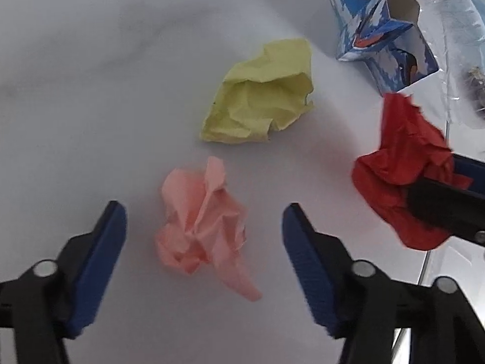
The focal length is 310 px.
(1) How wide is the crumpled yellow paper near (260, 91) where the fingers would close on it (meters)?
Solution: 0.036 meters.
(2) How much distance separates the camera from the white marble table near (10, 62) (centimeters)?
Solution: 13.2 centimeters.
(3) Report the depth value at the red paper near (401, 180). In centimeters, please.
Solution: 10.6 centimeters.
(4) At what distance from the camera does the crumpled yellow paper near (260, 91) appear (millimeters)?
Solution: 134 millimeters.
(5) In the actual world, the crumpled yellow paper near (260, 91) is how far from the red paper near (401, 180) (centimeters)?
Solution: 7.3 centimeters.
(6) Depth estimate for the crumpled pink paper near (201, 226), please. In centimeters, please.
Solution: 11.2 centimeters.
